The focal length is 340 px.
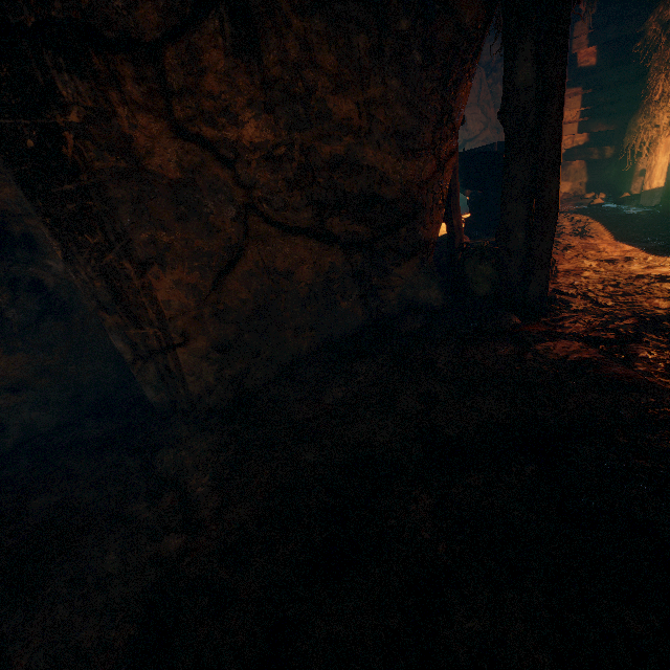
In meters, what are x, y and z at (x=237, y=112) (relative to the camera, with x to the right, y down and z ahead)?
(-0.86, -1.95, 2.94)

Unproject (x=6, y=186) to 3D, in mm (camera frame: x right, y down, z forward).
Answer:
(-3678, -1660, 3754)

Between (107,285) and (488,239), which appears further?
(488,239)

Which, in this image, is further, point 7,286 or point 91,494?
point 7,286

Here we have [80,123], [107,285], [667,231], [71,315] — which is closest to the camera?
[80,123]

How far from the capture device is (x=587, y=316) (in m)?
3.77

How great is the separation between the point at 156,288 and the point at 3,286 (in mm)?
2584

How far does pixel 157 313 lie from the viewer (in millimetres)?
3307

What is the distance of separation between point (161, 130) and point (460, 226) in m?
4.36

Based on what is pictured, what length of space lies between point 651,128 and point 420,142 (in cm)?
547

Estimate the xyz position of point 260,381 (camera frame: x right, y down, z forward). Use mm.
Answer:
(-824, 513, 3689)

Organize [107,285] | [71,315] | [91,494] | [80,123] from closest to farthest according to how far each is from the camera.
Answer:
1. [80,123]
2. [91,494]
3. [107,285]
4. [71,315]

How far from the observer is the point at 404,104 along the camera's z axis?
3.24 meters

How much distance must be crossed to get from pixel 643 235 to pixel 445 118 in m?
4.27

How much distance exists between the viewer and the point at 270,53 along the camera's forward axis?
2.83 metres

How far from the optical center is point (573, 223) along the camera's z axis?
20.3ft

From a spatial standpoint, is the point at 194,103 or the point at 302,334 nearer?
the point at 194,103

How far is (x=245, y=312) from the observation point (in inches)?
143

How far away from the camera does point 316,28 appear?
2.85 m

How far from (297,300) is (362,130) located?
1.89 metres

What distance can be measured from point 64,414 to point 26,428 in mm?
418

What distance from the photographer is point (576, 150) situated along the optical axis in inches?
298

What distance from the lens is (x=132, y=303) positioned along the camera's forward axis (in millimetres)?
3324
